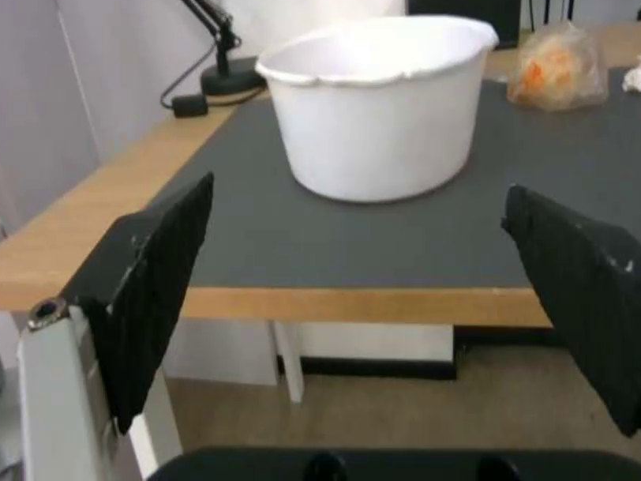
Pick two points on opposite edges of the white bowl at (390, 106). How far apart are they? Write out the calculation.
True size ≈ 17.6 cm
Edges: (280, 129), (479, 89)
Apparent size = sqrt((479 - 280)^2 + (129 - 89)^2) = 203 px
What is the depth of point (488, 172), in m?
0.36
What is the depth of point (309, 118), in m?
0.32
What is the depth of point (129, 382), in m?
0.08
